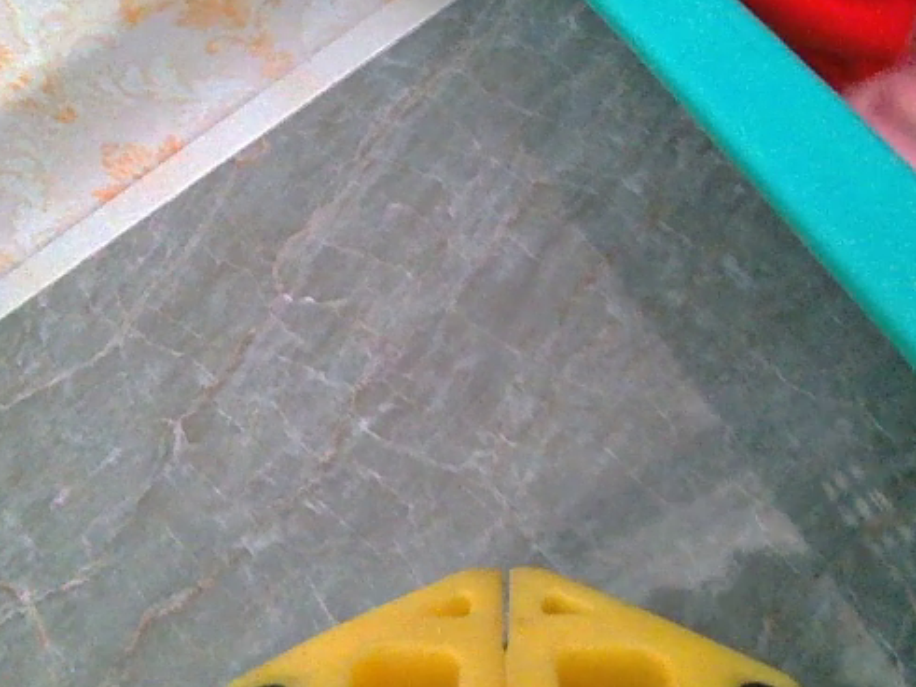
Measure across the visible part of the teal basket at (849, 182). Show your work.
Actual size ≈ 1.3 cm
Edges: (796, 230), (888, 148)
Apparent size = sqrt((888 - 796)^2 + (230 - 148)^2) = 123 px
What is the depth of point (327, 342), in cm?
22.0
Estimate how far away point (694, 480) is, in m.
0.17
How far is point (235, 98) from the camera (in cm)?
27.4
